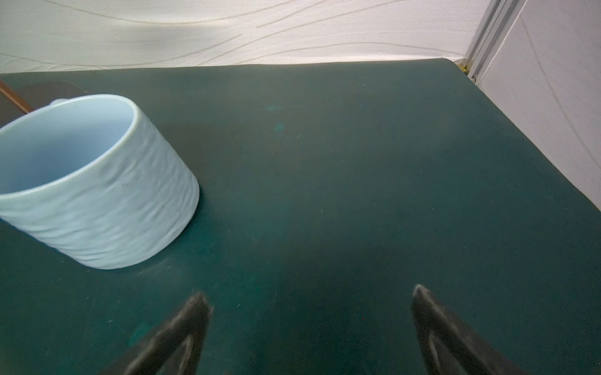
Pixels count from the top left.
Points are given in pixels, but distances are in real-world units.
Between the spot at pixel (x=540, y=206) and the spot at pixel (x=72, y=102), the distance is 42 centimeters.
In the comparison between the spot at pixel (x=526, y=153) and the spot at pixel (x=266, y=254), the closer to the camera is the spot at pixel (x=266, y=254).
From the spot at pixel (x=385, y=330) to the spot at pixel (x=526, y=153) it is 27 centimeters.
